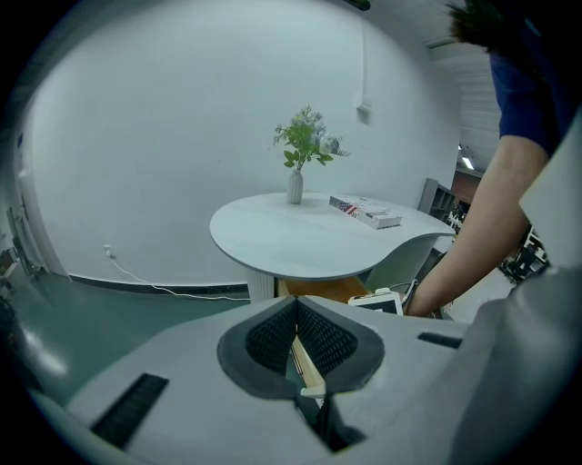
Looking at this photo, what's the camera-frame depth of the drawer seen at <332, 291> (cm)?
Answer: 42.4 centimetres.
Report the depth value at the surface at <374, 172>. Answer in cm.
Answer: 81.2 centimetres.
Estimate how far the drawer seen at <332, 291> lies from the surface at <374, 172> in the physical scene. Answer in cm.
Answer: 83.1 centimetres.
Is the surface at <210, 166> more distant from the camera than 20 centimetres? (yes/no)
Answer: Yes.
